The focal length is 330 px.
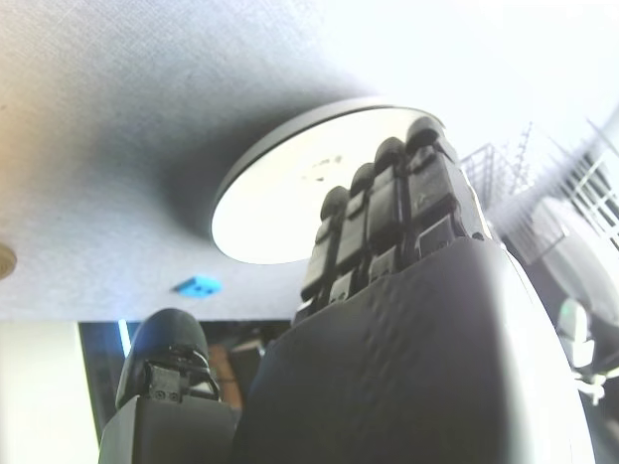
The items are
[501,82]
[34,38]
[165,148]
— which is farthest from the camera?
[501,82]

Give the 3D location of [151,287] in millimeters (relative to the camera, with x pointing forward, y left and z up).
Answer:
(323, 151, -54)

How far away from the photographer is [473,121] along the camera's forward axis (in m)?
0.287

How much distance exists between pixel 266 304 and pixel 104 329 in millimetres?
291

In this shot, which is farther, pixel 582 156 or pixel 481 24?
pixel 582 156

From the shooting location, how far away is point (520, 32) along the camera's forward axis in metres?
0.214

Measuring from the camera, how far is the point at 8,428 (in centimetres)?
43.3

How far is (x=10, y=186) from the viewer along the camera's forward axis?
170mm

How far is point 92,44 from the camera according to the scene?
0.131 m

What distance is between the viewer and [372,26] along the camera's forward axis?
16.9 centimetres

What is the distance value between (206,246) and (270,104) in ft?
0.508

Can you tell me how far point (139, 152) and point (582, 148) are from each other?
0.595 meters

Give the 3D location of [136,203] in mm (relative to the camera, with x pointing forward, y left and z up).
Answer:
(216, 109, 18)

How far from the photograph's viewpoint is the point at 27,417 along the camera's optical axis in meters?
0.446

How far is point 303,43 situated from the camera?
6.44 inches

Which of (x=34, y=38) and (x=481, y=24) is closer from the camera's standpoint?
(x=34, y=38)

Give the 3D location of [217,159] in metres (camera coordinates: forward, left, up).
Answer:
(0.210, 0.057, 0.045)

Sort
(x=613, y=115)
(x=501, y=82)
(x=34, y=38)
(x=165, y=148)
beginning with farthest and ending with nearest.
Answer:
1. (x=613, y=115)
2. (x=501, y=82)
3. (x=165, y=148)
4. (x=34, y=38)

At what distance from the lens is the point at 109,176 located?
0.189m

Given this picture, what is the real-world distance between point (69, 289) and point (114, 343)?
1.211ft

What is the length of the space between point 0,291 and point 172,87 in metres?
0.204

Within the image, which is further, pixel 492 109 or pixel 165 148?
pixel 492 109

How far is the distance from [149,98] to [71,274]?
17.0 centimetres
